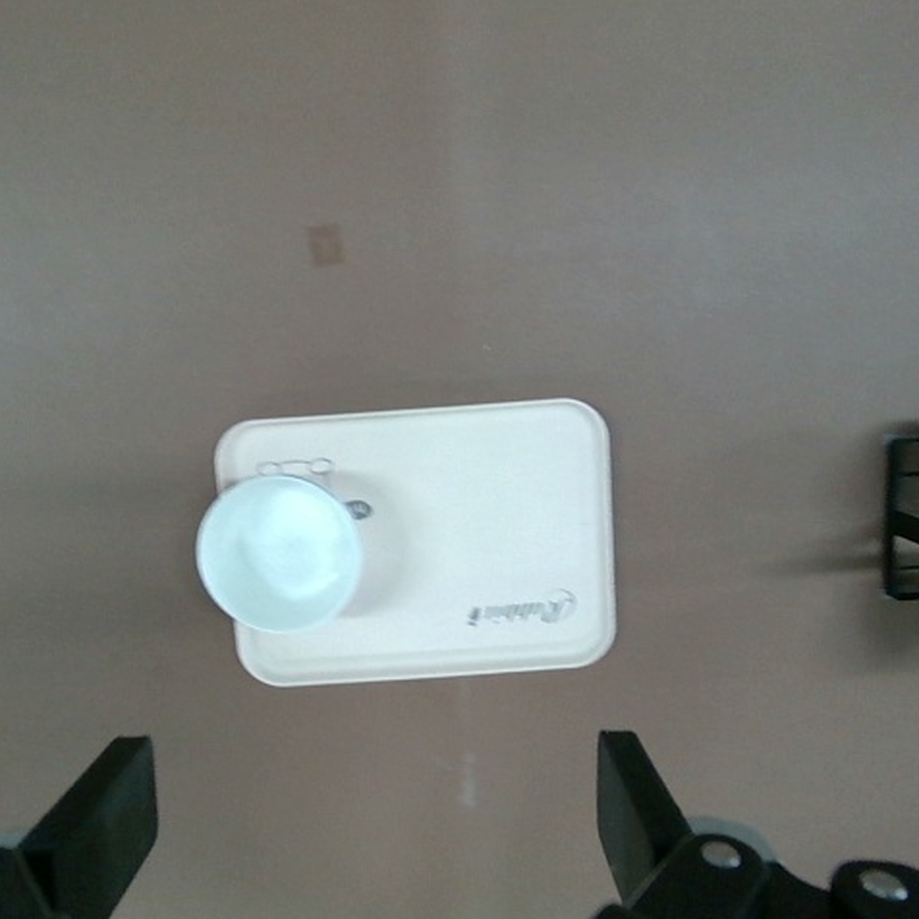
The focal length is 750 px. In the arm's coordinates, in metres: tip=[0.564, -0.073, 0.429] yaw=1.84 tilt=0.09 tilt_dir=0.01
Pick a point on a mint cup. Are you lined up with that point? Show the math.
Mint cup: at (280, 556)
Going straight down, the gripper lands at: (426, 448)
Gap right in the image ≈ -0.116 m
Gap up in the image ≈ -0.082 m
Image right, in the arm's axes = (cos(yaw), sin(yaw)) = (cos(1.84), sin(1.84)) = (-0.266, 0.964)
Image up, in the arm's axes = (-sin(yaw), cos(yaw)) = (-0.964, -0.266)
Move = gap right × image right + gap up × image up = -0.116 × (-0.266, 0.964) + (-0.082) × (-0.964, -0.266) = (0.110, -0.090) m
Goal = tip + move = (0.564, -0.073) + (0.110, -0.090) = (0.674, -0.163) m
Distance to move = √(0.110² + (-0.090)²) = 0.142 m
Lined up (within 0.02 m)? 0.142 ≥ 0.02, so no
